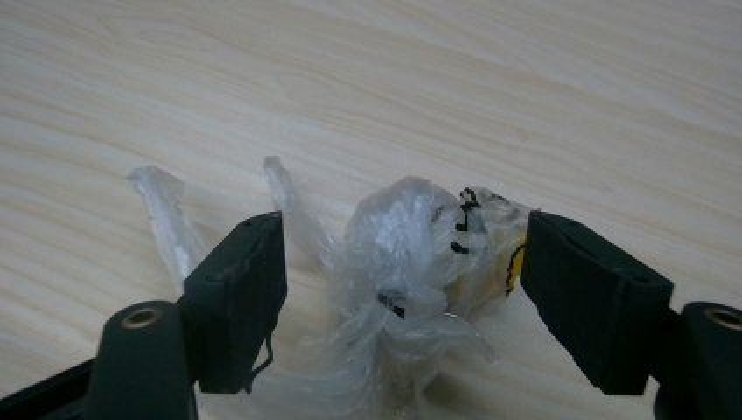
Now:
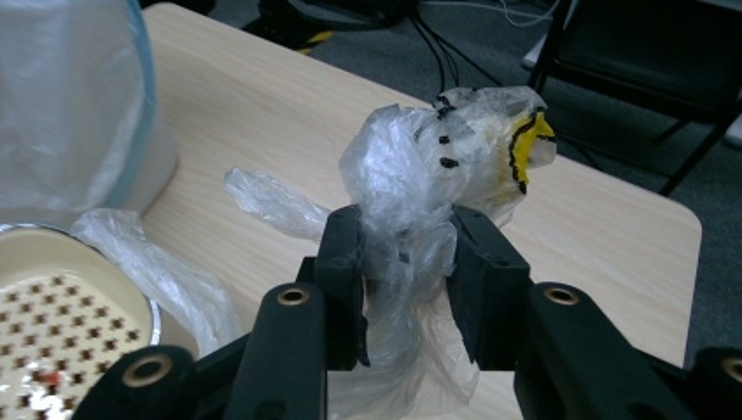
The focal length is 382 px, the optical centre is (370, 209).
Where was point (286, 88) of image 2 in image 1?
out of view
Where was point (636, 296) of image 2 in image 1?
[714, 138]
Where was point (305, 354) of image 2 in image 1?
on the gripper
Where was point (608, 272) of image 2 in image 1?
[658, 105]
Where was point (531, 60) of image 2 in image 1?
out of view
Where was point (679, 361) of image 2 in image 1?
out of view
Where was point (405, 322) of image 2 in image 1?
moved
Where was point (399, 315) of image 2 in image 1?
moved
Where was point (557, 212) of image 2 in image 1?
[553, 21]
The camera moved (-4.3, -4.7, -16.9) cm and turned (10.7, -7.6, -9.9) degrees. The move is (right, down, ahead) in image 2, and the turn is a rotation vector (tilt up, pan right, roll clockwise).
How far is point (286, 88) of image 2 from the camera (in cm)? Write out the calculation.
In image 1: out of view, so can't triangulate
Depth ≈ 48.7 cm
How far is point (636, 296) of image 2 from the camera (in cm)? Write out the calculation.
In image 1: (714, 138)
Lens distortion: small
With the camera's turn undone = (714, 138) rotated by (-10.7, 7.6, 9.9) degrees = (819, 278)
Parallax in x = 819 − 636 = 183 px
Pixels from centre = 819 − 370 = 449 px
Depth = (focal length × move right − pixels from centre × move ahead) ÷ parallax = (382 × (-4.3) − 449 × (-16.9)) ÷ 183 = (-1642.6 − (-7588.1)) ÷ 183 = 5945.5 ÷ 183 = 32.5 cm
